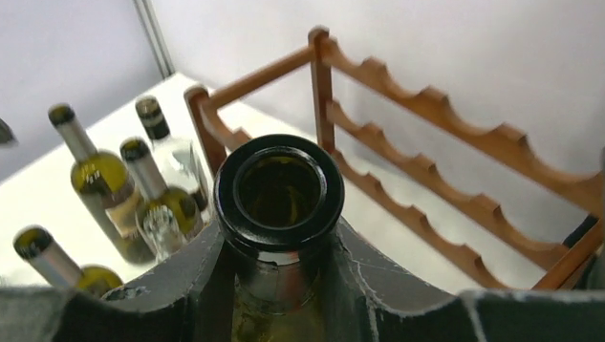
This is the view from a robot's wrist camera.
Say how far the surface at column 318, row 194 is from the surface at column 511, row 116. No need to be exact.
about 543 millimeters
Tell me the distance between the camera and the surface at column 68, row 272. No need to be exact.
about 376 millimeters
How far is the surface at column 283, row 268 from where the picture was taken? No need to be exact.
about 101 millimeters
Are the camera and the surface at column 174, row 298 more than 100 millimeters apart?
no
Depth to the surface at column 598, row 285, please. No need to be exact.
about 301 millimeters
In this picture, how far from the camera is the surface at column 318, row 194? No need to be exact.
about 101 millimeters
